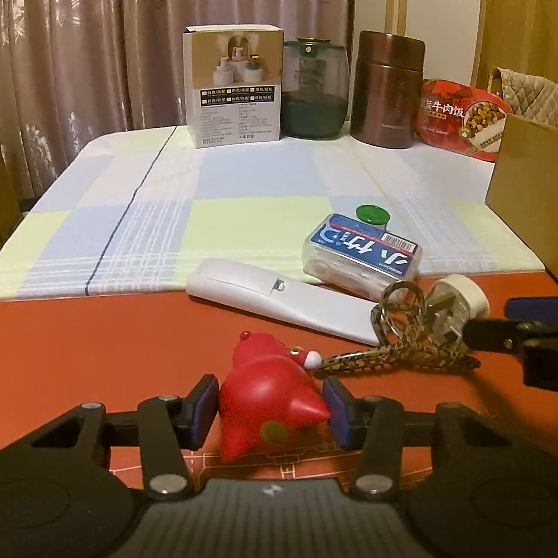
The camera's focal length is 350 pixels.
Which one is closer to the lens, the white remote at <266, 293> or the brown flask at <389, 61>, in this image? The white remote, it seems.
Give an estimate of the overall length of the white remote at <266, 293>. Approximately 0.130 metres.
